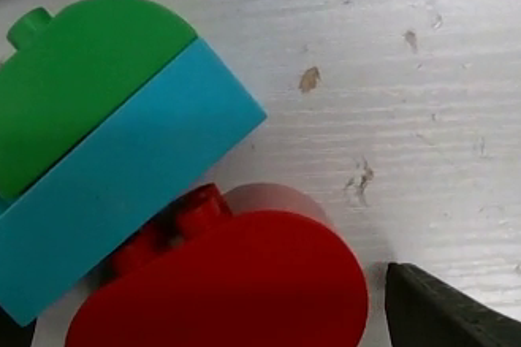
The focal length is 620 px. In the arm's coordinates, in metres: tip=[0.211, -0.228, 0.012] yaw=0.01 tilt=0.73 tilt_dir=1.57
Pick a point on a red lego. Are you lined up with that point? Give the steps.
Red lego: at (214, 336)
Going straight down, the gripper lands at: (206, 277)
Offset right in the picture ≈ 0.002 m
Offset up in the picture ≈ -0.004 m
Picture right, in the arm's axes = (cos(yaw), sin(yaw)) = (cos(0.01), sin(0.01)) = (1.000, 0.010)
Picture up, in the arm's axes = (-sin(yaw), cos(yaw)) = (-0.010, 1.000)
Move = offset right · picture right + offset up · picture up = 0.002 · (1.000, 0.010) + (-0.004) · (-0.010, 1.000) = (0.002, -0.004) m
New position = tip + move = (0.211, -0.228) + (0.002, -0.004) = (0.213, -0.232) m
Length of the move = √(0.002² + (-0.004)²) = 0.004 m
Lined up (within 0.02 m)? 0.004 < 0.02, so yes
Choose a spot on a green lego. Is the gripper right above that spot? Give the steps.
Green lego: at (59, 83)
Going straight down, the gripper lands at: (206, 277)
Offset right in the picture ≈ -0.026 m
Offset up in the picture ≈ 0.045 m
Picture right, in the arm's axes = (cos(yaw), sin(yaw)) = (cos(0.01), sin(0.01)) = (1.000, 0.010)
Picture up, in the arm's axes = (-sin(yaw), cos(yaw)) = (-0.010, 1.000)
Move = offset right · picture right + offset up · picture up = -0.026 · (1.000, 0.010) + 0.045 · (-0.010, 1.000) = (-0.026, 0.045) m
New position = tip + move = (0.211, -0.228) + (-0.026, 0.045) = (0.185, -0.183) m
Length of the move = √((-0.026)² + 0.045²) = 0.052 m
Lined up (within 0.02 m)? 0.052 ≥ 0.02, so no
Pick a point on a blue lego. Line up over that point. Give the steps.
Blue lego: at (116, 203)
Going straight down, the gripper lands at: (206, 277)
Offset right in the picture ≈ -0.016 m
Offset up in the picture ≈ 0.023 m
Picture right, in the arm's axes = (cos(yaw), sin(yaw)) = (cos(0.01), sin(0.01)) = (1.000, 0.010)
Picture up, in the arm's axes = (-sin(yaw), cos(yaw)) = (-0.010, 1.000)
Move = offset right · picture right + offset up · picture up = -0.016 · (1.000, 0.010) + 0.023 · (-0.010, 1.000) = (-0.016, 0.023) m
New position = tip + move = (0.211, -0.228) + (-0.016, 0.023) = (0.195, -0.205) m
Length of the move = √((-0.016)² + 0.023²) = 0.028 m
Lined up before the move (within 0.02 m)? 0.028 ≥ 0.02, so no
